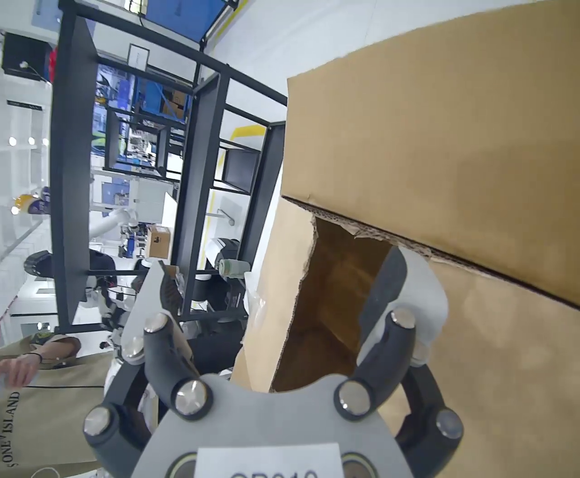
<question>Along the viewing direction, how far away is the spot at (98, 227)? Report lengths in centimetres. A rough figure will do. Answer in JSON.</question>
<answer>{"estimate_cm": 129}</answer>
<question>Along the viewing direction, how far away is the spot at (369, 334)? Report lengths in centimetres. A rough figure will do. Answer in JSON.</question>
<answer>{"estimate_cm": 8}</answer>
<question>Along the viewing direction, how far away is the box at (453, 136)? Report lengths in centimetres. A rough figure will do. Answer in JSON.</question>
<answer>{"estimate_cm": 11}</answer>
<question>Along the viewing direction, how far away is the spot at (319, 20)? Report lengths in centimetres. A rough figure will do. Answer in JSON.</question>
<answer>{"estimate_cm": 139}</answer>
<question>Along the viewing direction, how far away is the spot at (293, 432)? Report lengths in centimetres. A rough figure will do. Answer in JSON.</question>
<answer>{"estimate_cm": 5}</answer>
<question>Along the viewing direction, how far away is the spot at (504, 279)? Report lengths in centimetres. A rough figure will do. Answer in JSON.</question>
<answer>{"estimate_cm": 10}</answer>
